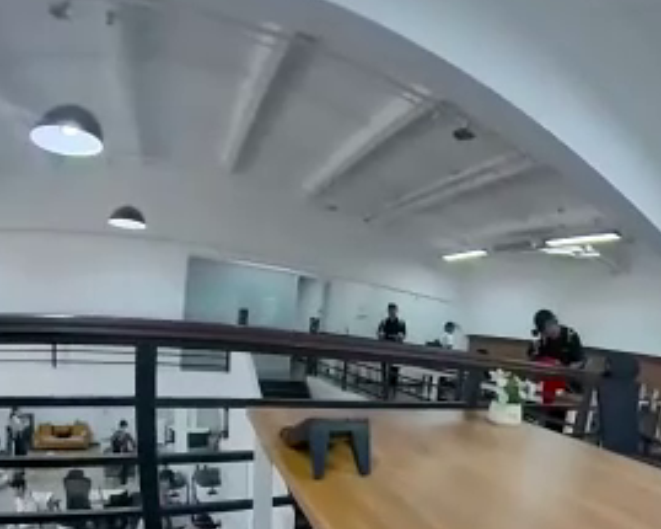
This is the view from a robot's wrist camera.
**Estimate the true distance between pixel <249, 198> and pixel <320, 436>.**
~6.18m

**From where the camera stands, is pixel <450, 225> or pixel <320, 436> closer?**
pixel <320, 436>

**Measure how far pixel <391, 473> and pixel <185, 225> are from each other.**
~6.11m

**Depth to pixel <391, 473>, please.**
~0.63m

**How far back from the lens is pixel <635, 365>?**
~1.75m

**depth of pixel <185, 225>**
~6.15m

